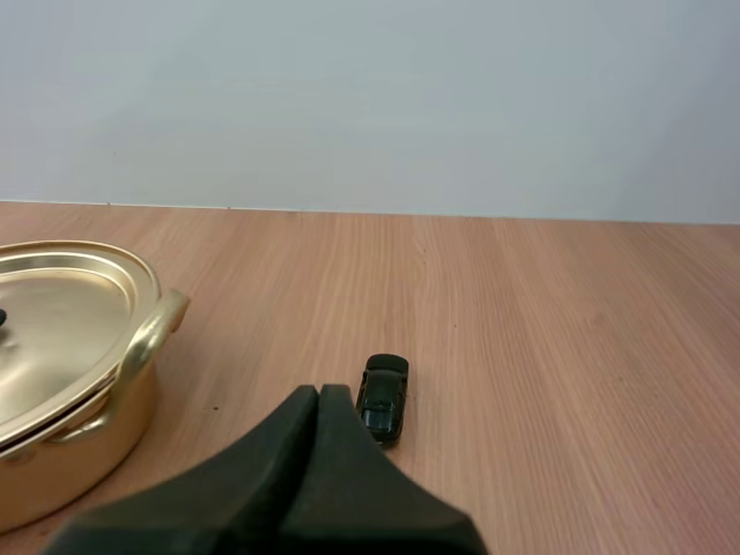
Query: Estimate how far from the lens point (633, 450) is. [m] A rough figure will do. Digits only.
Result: 0.25
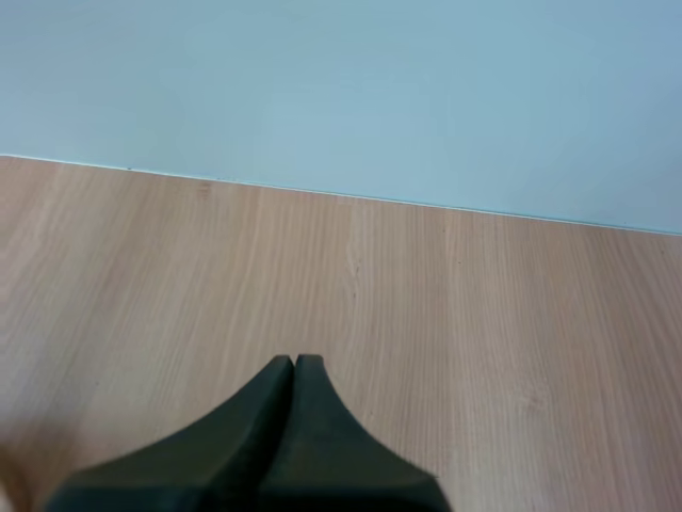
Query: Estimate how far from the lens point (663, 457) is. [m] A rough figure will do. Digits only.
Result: 0.28
